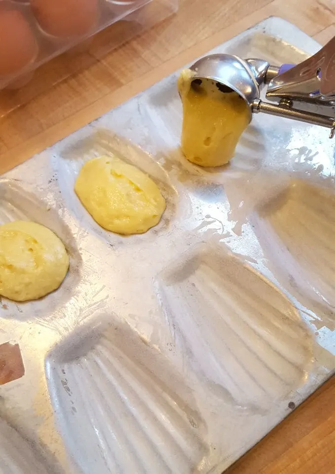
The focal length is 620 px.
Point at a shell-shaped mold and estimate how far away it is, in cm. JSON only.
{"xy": [236, 328], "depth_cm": 27.8}
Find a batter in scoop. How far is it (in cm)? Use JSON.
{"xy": [210, 120], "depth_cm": 28.2}
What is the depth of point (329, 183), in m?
0.30
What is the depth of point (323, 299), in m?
0.28
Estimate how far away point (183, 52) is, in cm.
34.3
